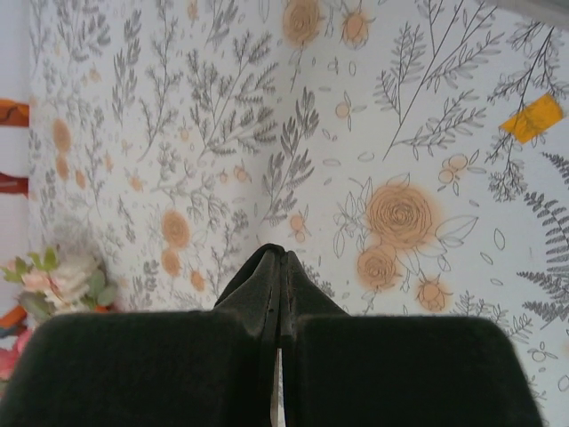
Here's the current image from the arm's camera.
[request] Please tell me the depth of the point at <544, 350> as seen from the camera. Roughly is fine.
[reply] 20 centimeters
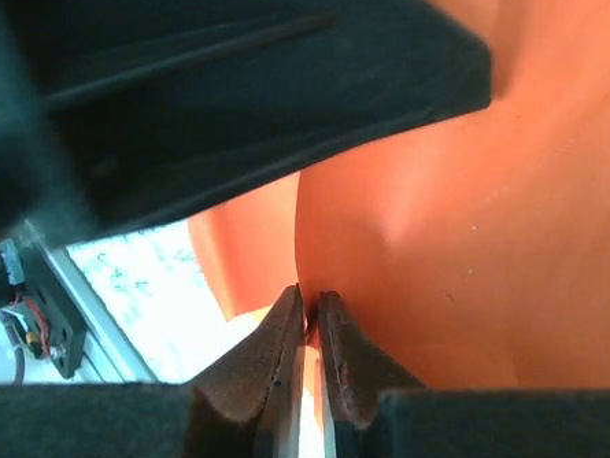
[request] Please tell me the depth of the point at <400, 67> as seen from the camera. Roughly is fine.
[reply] 10 centimeters
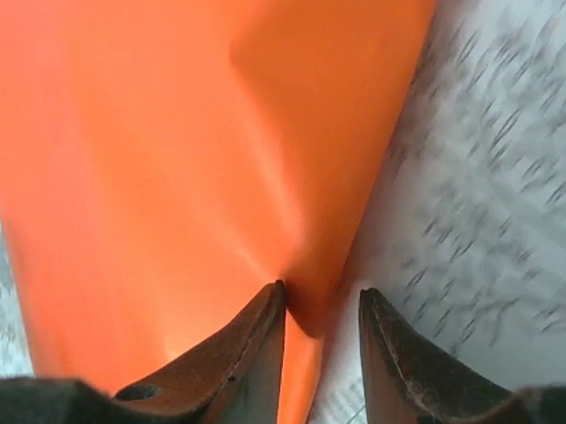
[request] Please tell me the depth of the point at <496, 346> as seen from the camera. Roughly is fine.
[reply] 12 centimeters
